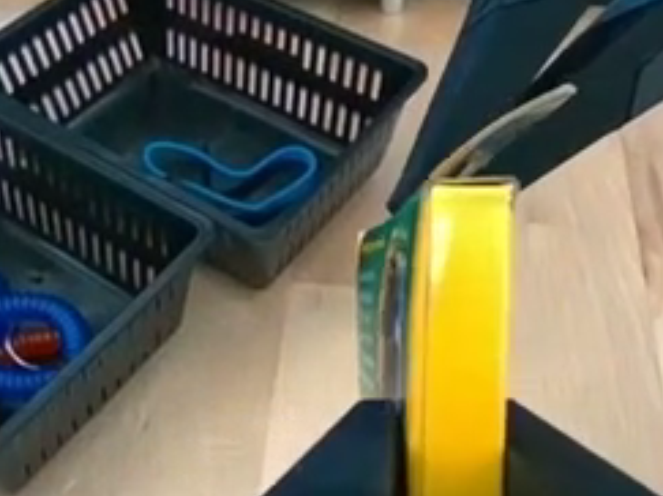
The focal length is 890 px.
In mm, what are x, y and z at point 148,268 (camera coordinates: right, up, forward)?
(-67, -8, 325)

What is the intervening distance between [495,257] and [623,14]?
0.238 ft

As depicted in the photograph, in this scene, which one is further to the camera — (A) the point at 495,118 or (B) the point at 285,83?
(B) the point at 285,83

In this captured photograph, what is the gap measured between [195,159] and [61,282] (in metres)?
0.075

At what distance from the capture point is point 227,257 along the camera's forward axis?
32.9 cm

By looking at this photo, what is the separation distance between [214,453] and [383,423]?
0.215 metres

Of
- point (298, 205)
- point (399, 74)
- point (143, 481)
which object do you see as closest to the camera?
point (143, 481)

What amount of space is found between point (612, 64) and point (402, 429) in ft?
0.237

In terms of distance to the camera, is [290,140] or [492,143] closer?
[492,143]

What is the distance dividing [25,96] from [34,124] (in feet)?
0.184

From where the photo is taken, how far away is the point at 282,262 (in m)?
0.341

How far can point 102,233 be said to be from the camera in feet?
1.083

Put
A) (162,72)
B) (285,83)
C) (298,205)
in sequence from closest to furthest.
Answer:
(298,205) < (285,83) < (162,72)

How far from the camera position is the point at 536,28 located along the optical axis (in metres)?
0.136

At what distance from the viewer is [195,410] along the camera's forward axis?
1.015ft

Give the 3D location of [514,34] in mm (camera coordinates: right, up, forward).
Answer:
(28, 33, 136)

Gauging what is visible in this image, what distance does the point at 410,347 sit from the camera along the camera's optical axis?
9.3 centimetres

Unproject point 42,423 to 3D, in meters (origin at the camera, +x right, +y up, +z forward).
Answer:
(-0.088, -0.054, 0.268)

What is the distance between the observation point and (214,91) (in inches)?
16.38

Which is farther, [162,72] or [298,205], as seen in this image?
[162,72]

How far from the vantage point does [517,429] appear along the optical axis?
9.4 centimetres

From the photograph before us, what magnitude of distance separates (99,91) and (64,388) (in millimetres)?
183

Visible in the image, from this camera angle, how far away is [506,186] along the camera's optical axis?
0.301ft
